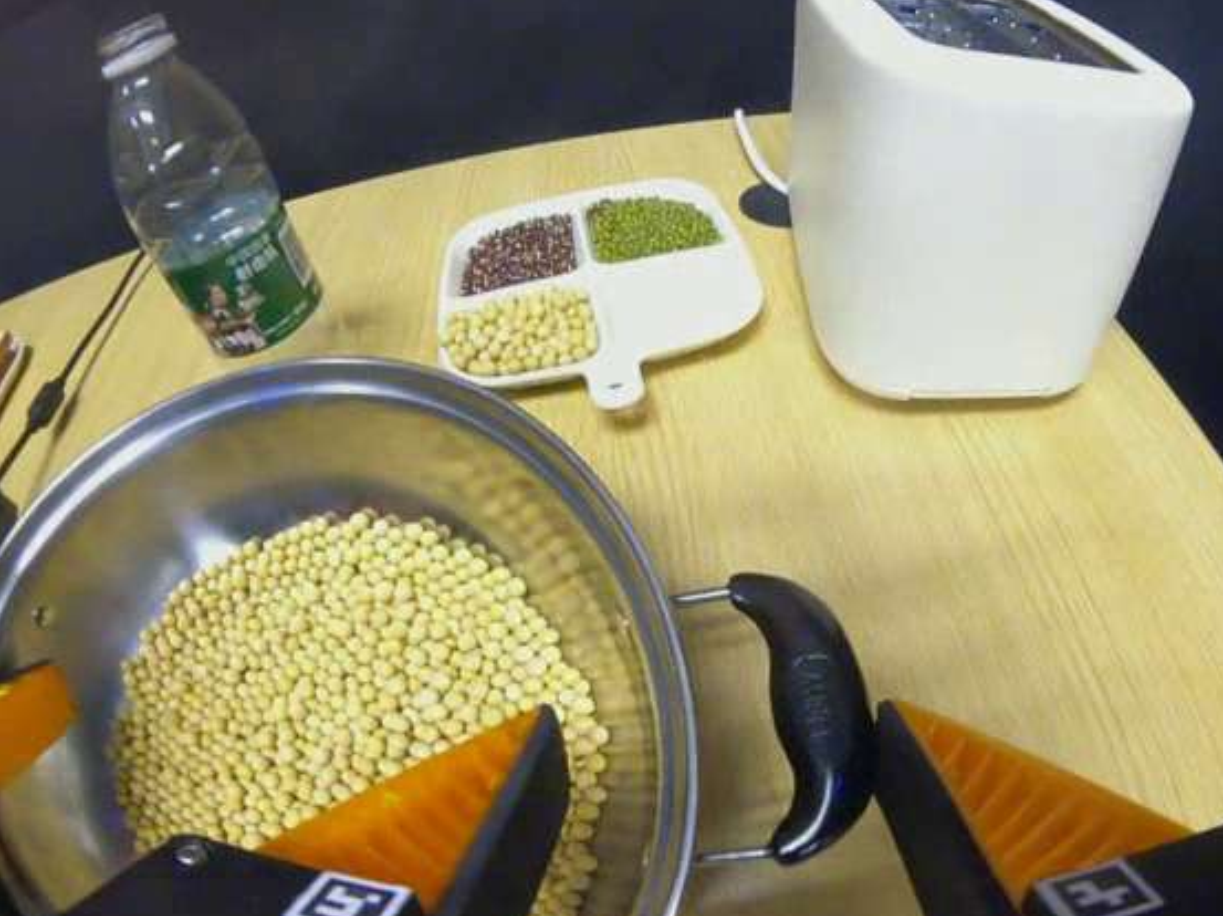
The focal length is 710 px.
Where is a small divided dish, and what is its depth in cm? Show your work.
Pixel: (677, 297)
Edge pixels: (431, 331), (755, 270)
Span in pixels = sqrt((755 - 431)^2 + (331 - 270)^2) = 330 px
Actual span ≈ 15.4 cm
Distance from the camera = focal length * actual span / span in pixels = 710 * 15.4 / 330 = 33.1 cm
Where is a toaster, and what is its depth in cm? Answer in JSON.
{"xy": [994, 120], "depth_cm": 18.0}
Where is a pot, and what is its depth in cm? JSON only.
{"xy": [315, 436], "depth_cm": 21.3}
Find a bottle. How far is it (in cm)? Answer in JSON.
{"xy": [197, 193], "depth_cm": 19.4}
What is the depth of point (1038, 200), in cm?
19.8
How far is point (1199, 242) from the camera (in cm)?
55.6
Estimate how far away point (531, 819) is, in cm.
10.7
